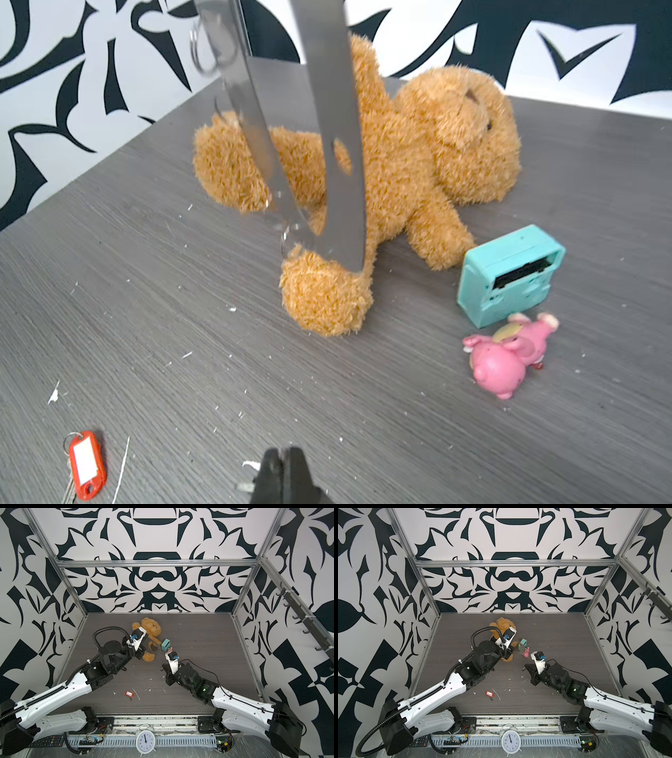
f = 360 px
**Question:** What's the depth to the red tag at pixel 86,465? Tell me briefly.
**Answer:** Close to 25.1cm.

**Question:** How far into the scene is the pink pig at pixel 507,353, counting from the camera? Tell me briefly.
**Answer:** Roughly 26.1cm.

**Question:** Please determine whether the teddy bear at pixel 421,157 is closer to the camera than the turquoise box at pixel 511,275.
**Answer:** no

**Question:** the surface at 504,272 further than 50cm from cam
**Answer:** no

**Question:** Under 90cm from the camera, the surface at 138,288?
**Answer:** yes

